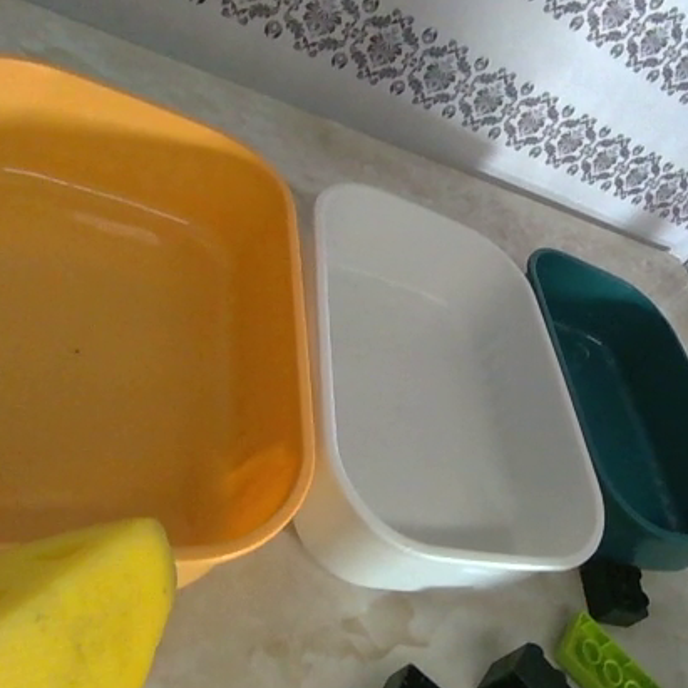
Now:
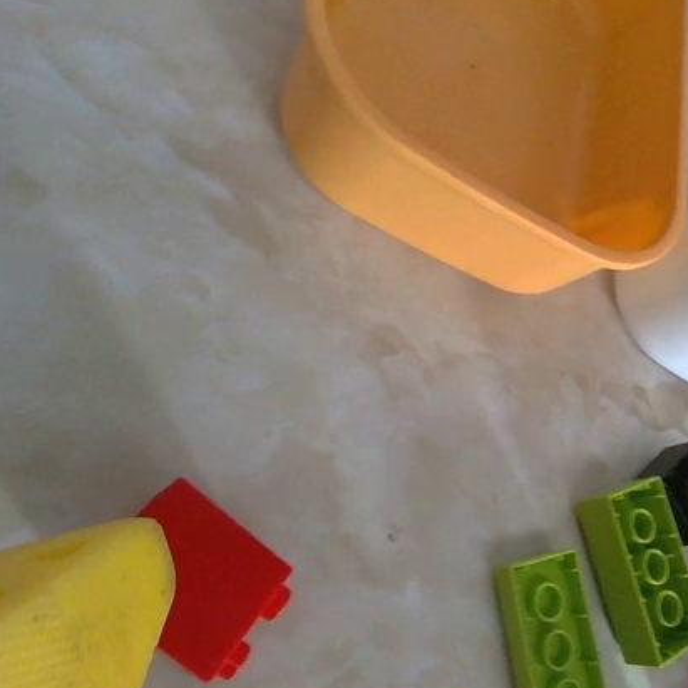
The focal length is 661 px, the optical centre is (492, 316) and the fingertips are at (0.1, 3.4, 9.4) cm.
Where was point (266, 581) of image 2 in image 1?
out of view
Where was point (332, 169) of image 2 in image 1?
out of view
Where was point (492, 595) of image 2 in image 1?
out of view
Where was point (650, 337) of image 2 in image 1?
[340, 566]
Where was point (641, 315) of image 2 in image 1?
[324, 548]
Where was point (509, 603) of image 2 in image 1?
out of view
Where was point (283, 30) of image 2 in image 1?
out of view
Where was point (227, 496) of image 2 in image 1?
out of view
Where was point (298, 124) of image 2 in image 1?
out of view
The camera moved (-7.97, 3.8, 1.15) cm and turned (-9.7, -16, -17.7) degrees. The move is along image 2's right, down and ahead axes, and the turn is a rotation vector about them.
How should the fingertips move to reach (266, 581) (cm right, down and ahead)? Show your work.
Same point in image 1: out of view, so can't triangulate
Estimated depth: about 17.2 cm
Right of the camera = (x - centre x) * depth / focal length = (266 - 492) * 17.2 / 661 = -5.9 cm
Down from the camera = (y - centre y) * depth / focal length = (581 - 316) * 17.2 / 661 = 6.9 cm
From the fingertips = (right, down, depth) - fingertips = (-5.9, 6.9, 17.2) - (0.1, 3.4, 9.4) = (-6.0, 3.5, 7.8) cm
Between the fingers? no
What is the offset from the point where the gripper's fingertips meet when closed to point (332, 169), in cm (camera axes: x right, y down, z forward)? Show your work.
Same point in image 1: out of view, so can't triangulate
Estimated depth: about 22.8 cm
Right of the camera = (x - centre x) * depth / focal length = (332 - 492) * 22.8 / 661 = -5.5 cm
Down from the camera = (y - centre y) * depth / focal length = (169 - 316) * 22.8 / 661 = -5.1 cm
From the fingertips = (right, down, depth) - fingertips = (-5.5, -5.1, 22.8) - (0.1, 3.4, 9.4) = (-5.6, -8.5, 13.4) cm
Between the fingers? no
